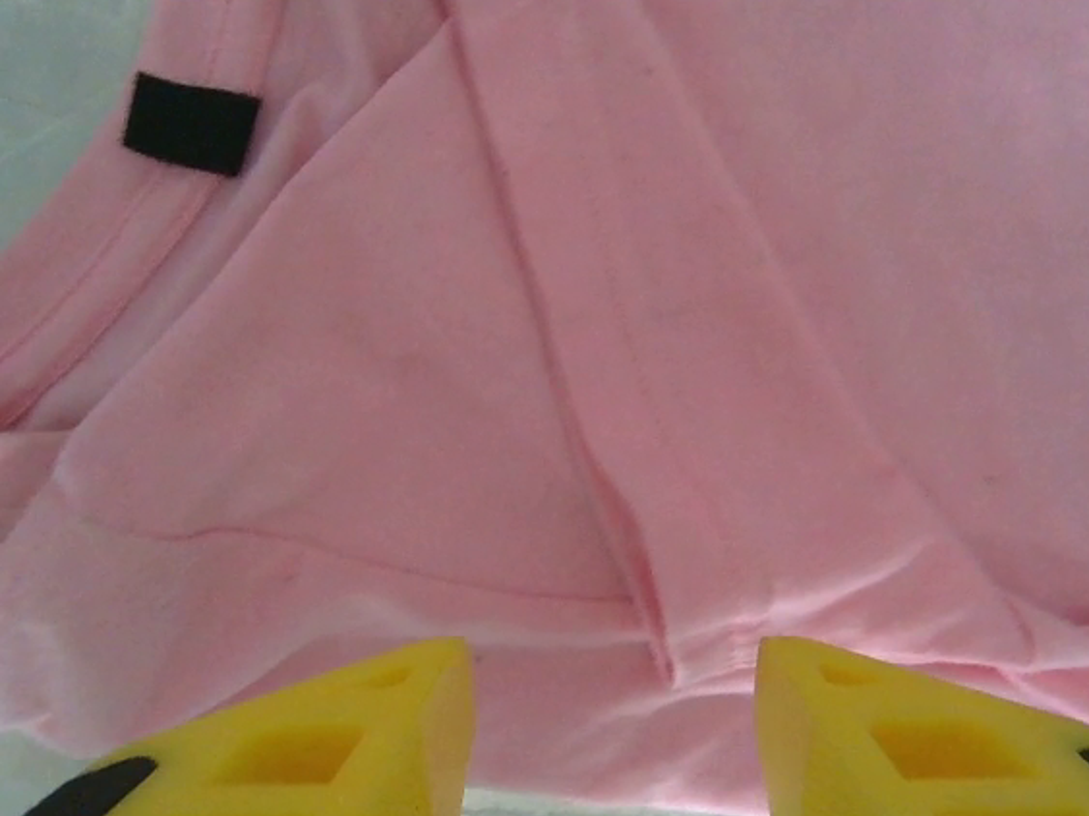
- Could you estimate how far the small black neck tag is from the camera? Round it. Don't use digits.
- fifteen centimetres
